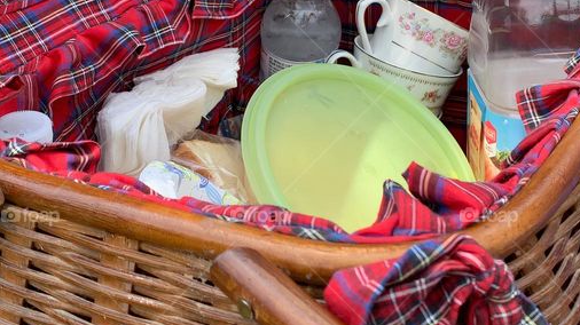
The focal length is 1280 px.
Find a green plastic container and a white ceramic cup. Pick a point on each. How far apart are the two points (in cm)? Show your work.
Green plastic container: pixel (339, 141), depth ≈ 79.3 cm
White ceramic cup: pixel (402, 77), depth ≈ 86.5 cm
Gap across the image ≈ 6.2 cm
Depth gap = 86.5 - 79.3 = 7.2 cm
Distance = sqrt(gap across the image^2 + depth gap^2) = sqrt(6.2^2 + 7.2^2) = 9.5 cm
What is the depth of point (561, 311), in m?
0.563
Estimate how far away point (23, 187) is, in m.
0.575
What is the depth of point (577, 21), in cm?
79.7
